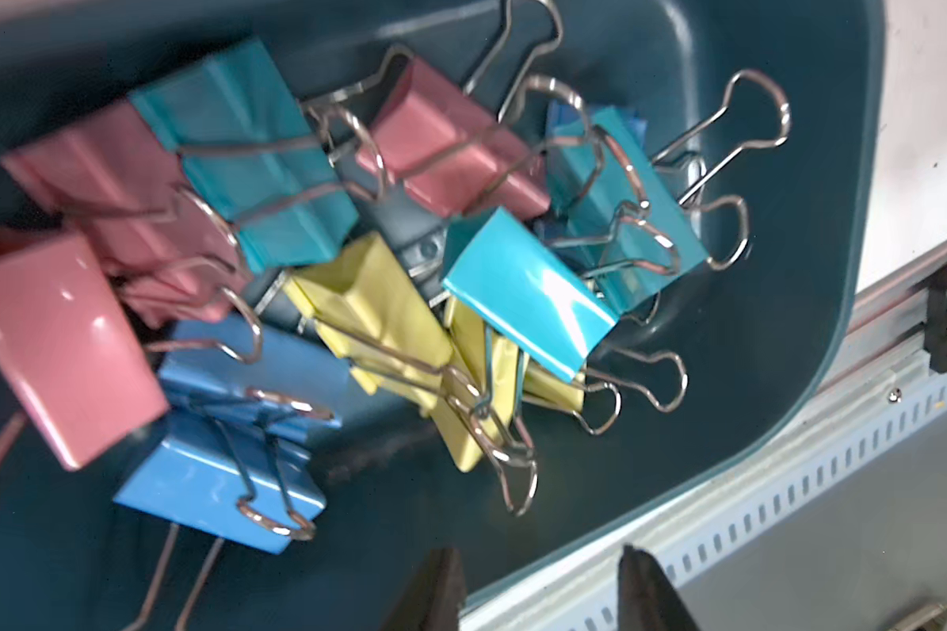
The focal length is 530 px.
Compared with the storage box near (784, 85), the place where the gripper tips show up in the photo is lower.
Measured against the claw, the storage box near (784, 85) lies right.
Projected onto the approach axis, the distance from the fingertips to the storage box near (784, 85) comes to 10.8 centimeters.
